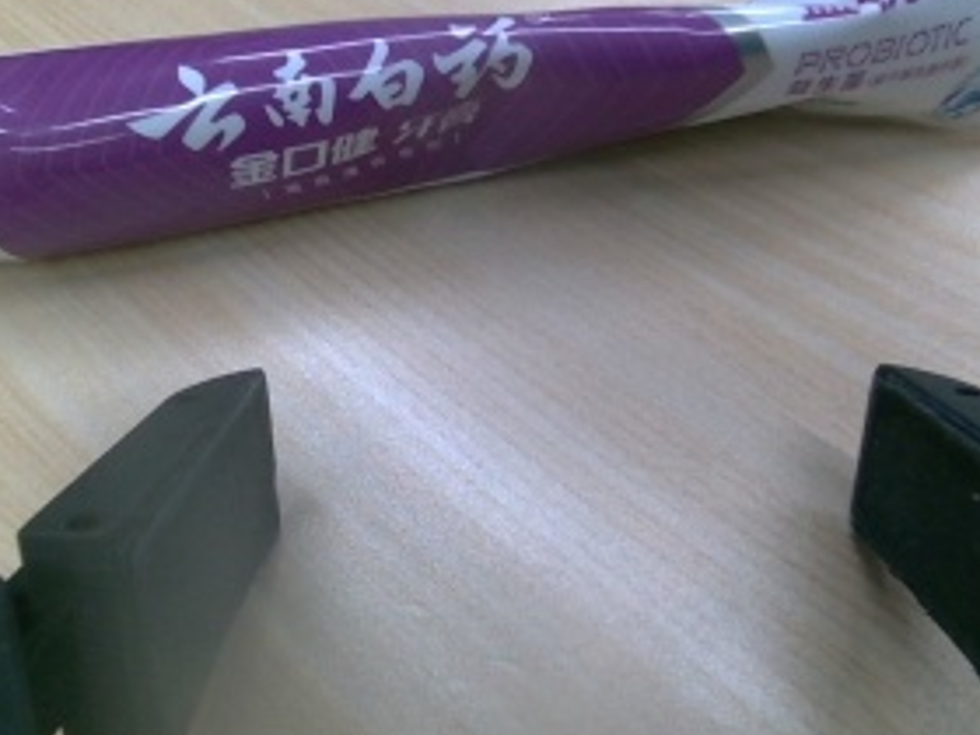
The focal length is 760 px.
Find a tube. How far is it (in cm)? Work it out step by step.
Pixel: (54, 152)
Opposite edges: (410, 19), (430, 182)
Span in the image = sqrt((430 - 410)^2 + (182 - 19)^2) = 164 px
Actual span: about 2.4 cm
Distance = focal length * actual span / span in the image = 760 * 2.4 / 164 = 11.1 cm
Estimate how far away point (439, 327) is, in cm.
11.9
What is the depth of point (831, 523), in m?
0.104
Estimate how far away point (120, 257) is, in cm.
12.5
